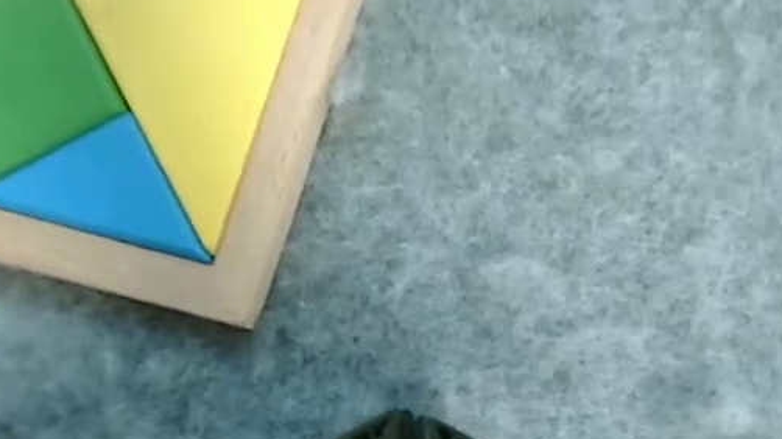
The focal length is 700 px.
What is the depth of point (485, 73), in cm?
14.4
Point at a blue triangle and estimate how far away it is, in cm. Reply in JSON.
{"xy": [103, 186], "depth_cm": 12.9}
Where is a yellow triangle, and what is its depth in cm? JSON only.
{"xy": [189, 7], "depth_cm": 13.5}
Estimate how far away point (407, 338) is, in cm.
13.4
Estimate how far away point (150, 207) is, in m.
0.128
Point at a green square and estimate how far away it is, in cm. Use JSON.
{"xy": [27, 80], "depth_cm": 13.1}
